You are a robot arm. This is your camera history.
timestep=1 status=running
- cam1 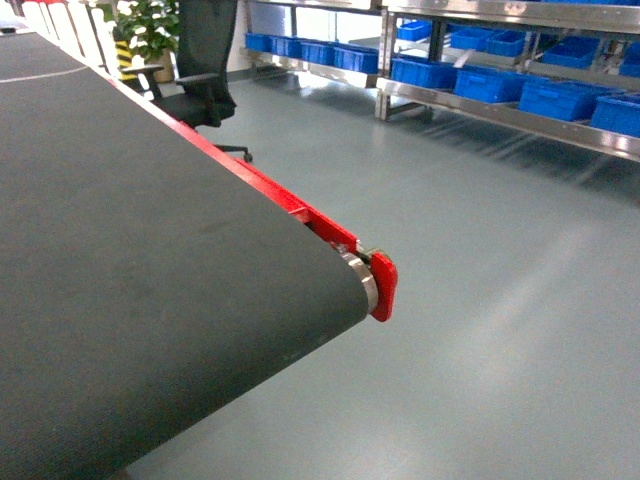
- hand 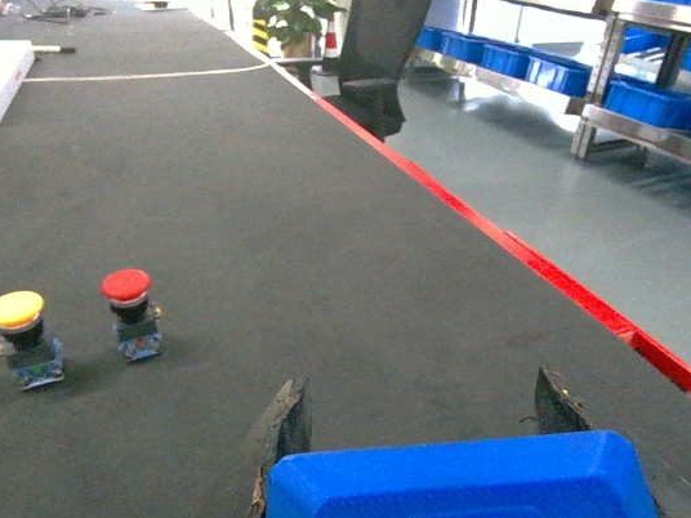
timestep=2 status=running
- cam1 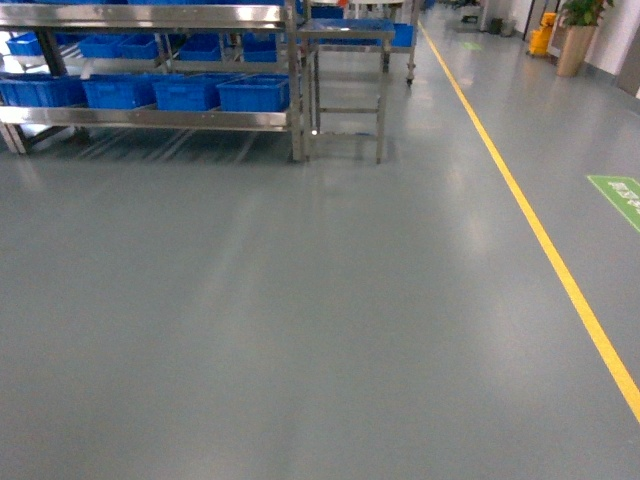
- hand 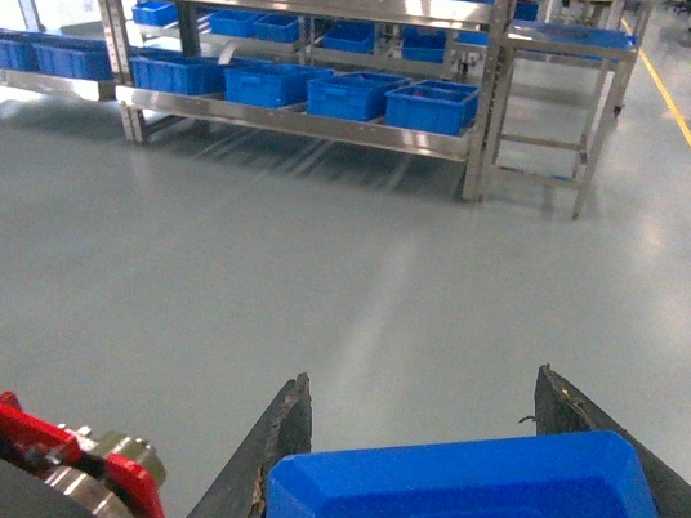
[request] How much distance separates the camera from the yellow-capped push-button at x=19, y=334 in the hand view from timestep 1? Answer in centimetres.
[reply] 41.4 cm.
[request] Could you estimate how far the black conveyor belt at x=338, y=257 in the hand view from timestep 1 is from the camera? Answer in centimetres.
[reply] 64.2 cm.
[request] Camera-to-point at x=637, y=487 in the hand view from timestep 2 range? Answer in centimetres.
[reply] 6.1 cm.
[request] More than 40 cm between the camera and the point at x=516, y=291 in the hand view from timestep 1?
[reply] Yep.
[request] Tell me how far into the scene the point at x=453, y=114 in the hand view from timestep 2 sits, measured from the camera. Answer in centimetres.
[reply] 234.1 cm.
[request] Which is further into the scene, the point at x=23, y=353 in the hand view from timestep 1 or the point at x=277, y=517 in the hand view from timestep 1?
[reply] The point at x=23, y=353 in the hand view from timestep 1.
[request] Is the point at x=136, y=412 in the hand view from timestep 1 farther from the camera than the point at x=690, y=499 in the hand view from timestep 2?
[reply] Yep.
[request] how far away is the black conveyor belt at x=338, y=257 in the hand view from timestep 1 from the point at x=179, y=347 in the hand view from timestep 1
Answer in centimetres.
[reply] 22.7 cm.
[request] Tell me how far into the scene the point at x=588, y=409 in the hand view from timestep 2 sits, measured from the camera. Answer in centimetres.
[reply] 8.4 cm.
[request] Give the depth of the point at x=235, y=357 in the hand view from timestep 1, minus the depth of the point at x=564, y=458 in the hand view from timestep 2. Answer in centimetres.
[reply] 40.9 cm.
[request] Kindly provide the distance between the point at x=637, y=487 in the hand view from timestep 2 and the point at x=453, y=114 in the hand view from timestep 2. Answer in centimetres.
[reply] 242.1 cm.
